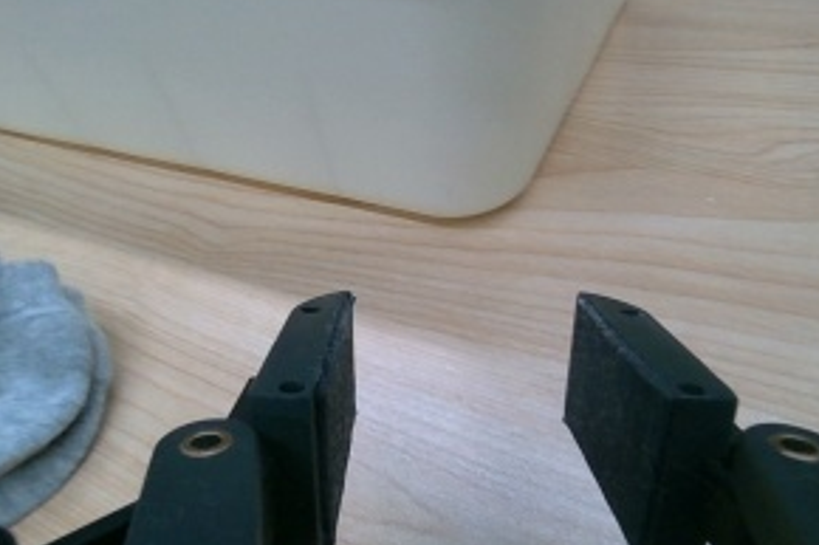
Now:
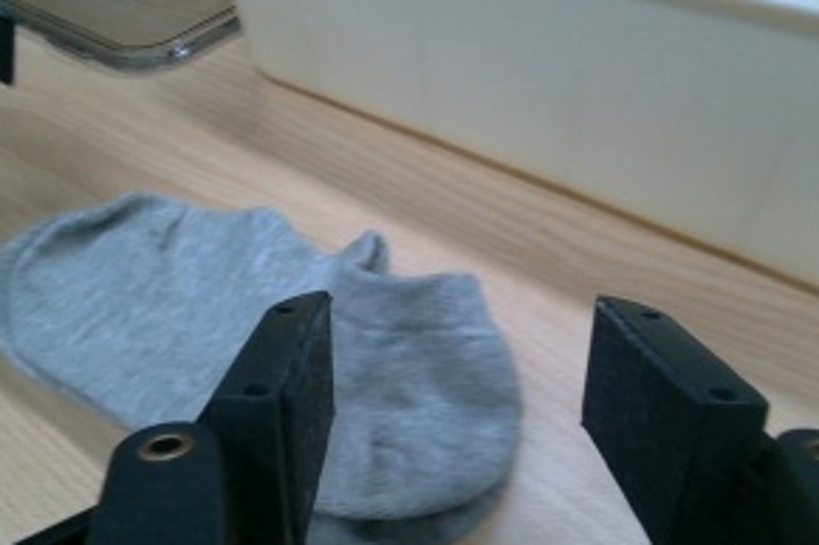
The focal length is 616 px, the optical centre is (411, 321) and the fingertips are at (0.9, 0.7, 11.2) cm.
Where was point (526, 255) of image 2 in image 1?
[163, 238]
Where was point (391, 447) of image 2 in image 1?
out of view
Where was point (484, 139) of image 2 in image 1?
[127, 138]
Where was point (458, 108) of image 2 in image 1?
[93, 113]
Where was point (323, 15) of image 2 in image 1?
out of view
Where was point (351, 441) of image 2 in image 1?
out of view
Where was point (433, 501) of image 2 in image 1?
out of view
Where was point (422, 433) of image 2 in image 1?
[2, 415]
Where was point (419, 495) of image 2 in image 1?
out of view
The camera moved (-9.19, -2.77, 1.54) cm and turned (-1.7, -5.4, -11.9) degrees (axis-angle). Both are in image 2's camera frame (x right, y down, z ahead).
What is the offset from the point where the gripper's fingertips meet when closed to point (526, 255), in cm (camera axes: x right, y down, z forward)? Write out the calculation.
Match in image 1: (163, 238)
Lens distortion: small
With the camera's turn undone = (163, 238) rotated by (1.7, 5.4, 11.9) degrees = (250, 180)
Disparity in x = 250 - 526 = -276 px
Pixels from centre = 250 - 411 = -161 px
Depth = (focal length · move right - pixels from centre · move ahead) / disparity = (616 · (-9.19) - (-161) · 1.54) / (-276) = (-5661.04 - (-247.94)) / (-276) = -5413.1 / (-276) = 19.6 cm
Right of the camera = (x - centre x) · depth / focal length = (526 - 411) · 19.6 / 616 = 3.7 cm
Down from the camera = (y - centre y) · depth / focal length = (255 - 321) · 19.6 / 616 = -2.1 cm
Offset = (right, down, depth) - fingertips = (3.7, -2.1, 19.6) - (0.9, 0.7, 11.2) = (2.8, -2.8, 8.4) cm
Would the fingertips close on that exact spot? no
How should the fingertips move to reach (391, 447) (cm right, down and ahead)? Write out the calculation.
Match in image 1: out of view, so can't triangulate
Estimated depth ≈ 14.2 cm
Right of the camera = (x - centre x) · depth / focal length = (391 - 411) · 14.2 / 616 = -0.5 cm
Down from the camera = (y - centre y) · depth / focal length = (447 - 321) · 14.2 / 616 = 2.9 cm
Offset = (right, down, depth) - fingertips = (-0.5, 2.9, 14.2) - (0.9, 0.7, 11.2) = (-1.4, 2.2, 3.0) cm
Would the fingertips close on that exact spot? no
